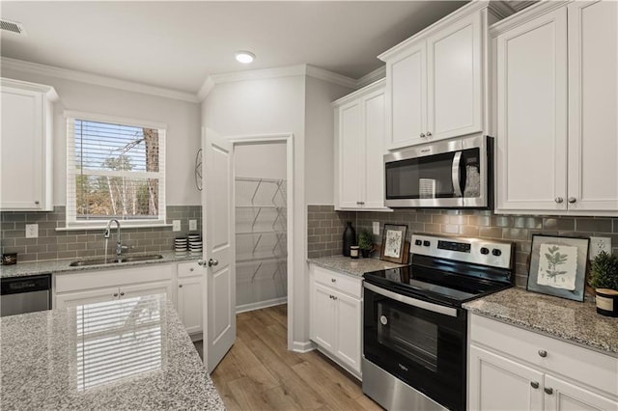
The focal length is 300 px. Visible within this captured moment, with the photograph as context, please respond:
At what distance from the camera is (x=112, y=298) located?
8.95ft

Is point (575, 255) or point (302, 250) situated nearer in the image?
point (575, 255)

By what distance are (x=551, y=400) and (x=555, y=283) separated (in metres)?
0.68

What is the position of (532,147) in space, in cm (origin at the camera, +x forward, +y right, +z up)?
(164, 121, 32)

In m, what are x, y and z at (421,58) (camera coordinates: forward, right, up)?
(2.09, 0.77, 1.01)

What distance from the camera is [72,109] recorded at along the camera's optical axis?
9.96 ft

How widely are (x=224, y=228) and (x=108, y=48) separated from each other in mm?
1801

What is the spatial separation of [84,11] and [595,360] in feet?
11.1

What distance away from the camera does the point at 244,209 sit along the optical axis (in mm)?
4051

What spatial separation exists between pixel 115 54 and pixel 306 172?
6.47 feet

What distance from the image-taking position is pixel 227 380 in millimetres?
2445

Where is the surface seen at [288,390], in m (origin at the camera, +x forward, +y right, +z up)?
(2.32, -0.16, -1.41)

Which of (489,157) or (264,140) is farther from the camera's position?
(264,140)

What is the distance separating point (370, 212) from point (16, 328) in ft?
8.59

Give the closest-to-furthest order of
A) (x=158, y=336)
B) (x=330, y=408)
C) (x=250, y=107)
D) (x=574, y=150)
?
(x=158, y=336), (x=574, y=150), (x=330, y=408), (x=250, y=107)

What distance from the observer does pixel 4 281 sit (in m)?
2.32

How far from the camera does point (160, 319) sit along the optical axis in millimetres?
1289

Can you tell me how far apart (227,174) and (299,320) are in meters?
1.57

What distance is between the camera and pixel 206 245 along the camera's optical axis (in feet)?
8.07

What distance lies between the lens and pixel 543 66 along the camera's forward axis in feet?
5.25

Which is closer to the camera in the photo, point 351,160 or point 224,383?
point 224,383

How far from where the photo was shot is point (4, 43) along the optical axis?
249 cm

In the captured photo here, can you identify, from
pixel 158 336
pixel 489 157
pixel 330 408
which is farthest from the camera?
pixel 330 408
